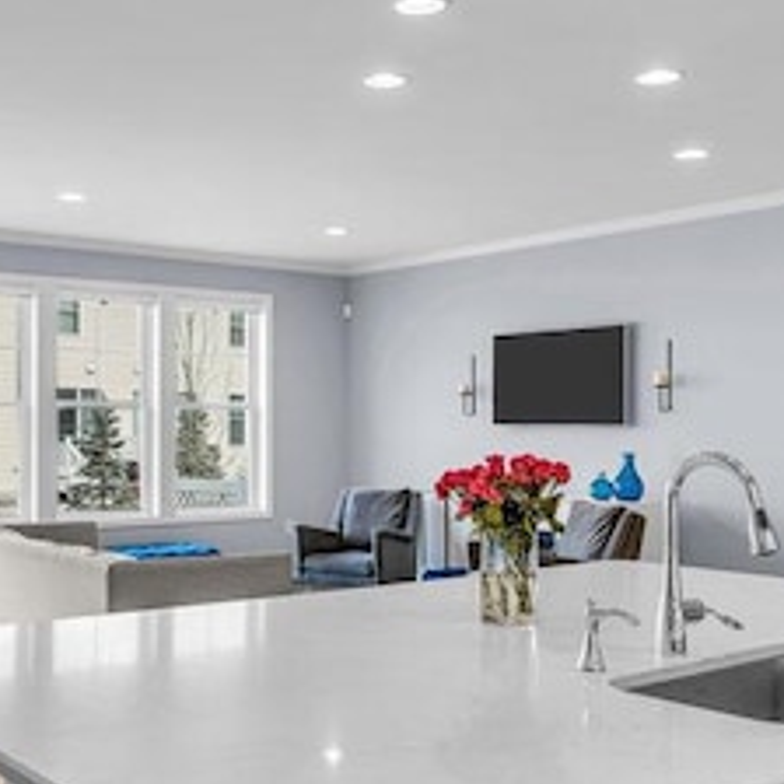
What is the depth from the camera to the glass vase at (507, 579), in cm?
254.5
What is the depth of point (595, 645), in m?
2.08
